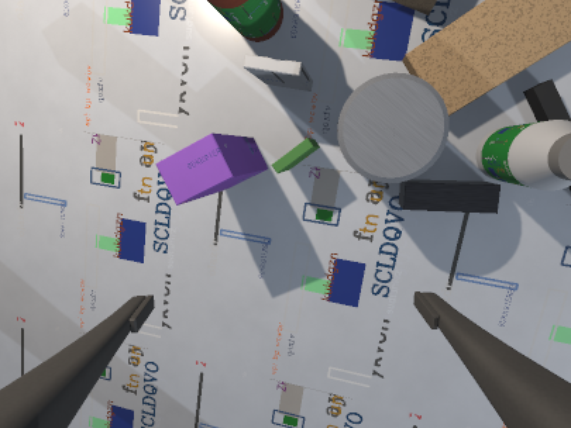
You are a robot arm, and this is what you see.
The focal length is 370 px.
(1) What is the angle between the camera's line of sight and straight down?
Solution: About 14 degrees.
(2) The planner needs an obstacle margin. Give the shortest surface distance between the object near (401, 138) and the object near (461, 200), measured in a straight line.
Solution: About 1.0cm.
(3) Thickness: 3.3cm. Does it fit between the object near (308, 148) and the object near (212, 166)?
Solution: Nope.
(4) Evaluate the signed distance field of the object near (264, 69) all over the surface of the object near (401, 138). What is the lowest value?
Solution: About 4.2cm.
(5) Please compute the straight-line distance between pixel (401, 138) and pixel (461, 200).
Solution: About 10.8cm.
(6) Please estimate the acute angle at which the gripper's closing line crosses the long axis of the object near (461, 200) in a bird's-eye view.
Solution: About 1 degree.
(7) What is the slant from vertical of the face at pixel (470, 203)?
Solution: About 90 degrees.
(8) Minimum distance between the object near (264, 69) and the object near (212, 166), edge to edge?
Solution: About 5.3cm.
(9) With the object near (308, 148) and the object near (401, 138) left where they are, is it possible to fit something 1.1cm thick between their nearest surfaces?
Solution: Yep.
